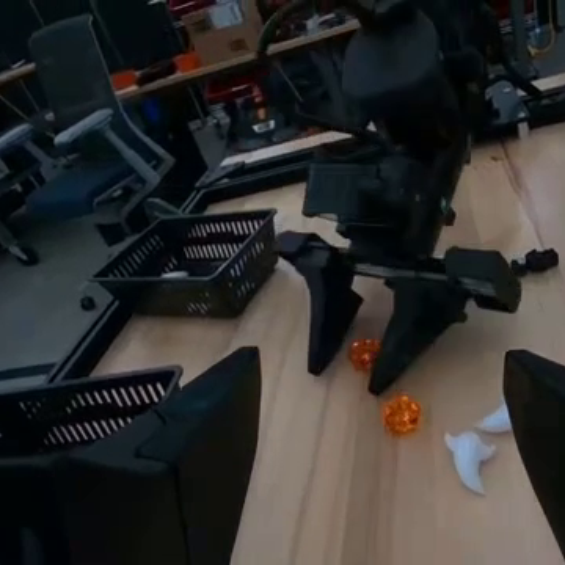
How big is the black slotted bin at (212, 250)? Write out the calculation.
True size ≈ 16.5 cm
Edges: (100, 268), (274, 262)
Size in pixels = √((274 - 100)² + (268 - 262)²) = 174 px
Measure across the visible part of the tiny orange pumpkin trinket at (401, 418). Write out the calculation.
True size ≈ 2.3 cm
Edges: (401, 394), (401, 433)
Size in pixels = 433 - 394 = 39 px
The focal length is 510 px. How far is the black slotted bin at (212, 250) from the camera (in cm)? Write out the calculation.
Depth = focal length · true size / size in pixels = 510 · 16.5 / 174 = 48.4 cm
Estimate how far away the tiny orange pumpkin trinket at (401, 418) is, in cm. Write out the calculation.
Depth = focal length · true size / size in pixels = 510 · 2.3 / 39 = 30.1 cm
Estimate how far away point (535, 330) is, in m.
0.33
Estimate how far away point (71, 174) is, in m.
2.31
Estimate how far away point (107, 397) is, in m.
0.33
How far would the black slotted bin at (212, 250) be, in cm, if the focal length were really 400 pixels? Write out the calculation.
Depth = focal length · true size / size in pixels = 400 · 16.5 / 174 = 37.9 cm
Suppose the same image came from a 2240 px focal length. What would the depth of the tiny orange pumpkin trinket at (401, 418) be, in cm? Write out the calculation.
Depth = focal length · true size / size in pixels = 2240 · 2.3 / 39 = 132.1 cm
